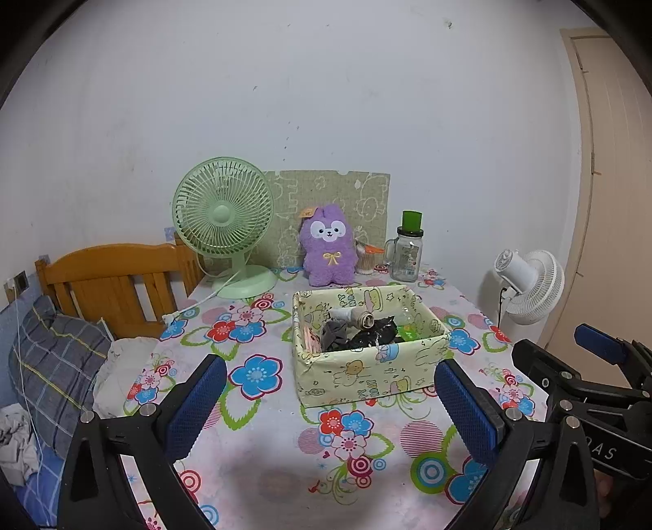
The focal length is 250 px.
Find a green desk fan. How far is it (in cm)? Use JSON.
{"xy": [224, 220], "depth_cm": 44.8}
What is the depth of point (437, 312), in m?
0.518
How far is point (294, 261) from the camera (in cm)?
74.7
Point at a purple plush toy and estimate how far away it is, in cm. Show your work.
Position in the image: (328, 247)
Opposite edges: (304, 250), (354, 242)
Span in the image = sqrt((354 - 304)**2 + (250 - 242)**2) = 51 px
True span ~ 13.1 cm
Depth = focal length * true span / span in the image = 250 * 13.1 / 51 = 64.2 cm
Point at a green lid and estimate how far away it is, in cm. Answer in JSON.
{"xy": [411, 221], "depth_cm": 60.2}
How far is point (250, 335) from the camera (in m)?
0.447
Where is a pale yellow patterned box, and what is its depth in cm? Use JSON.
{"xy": [367, 377], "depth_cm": 28.6}
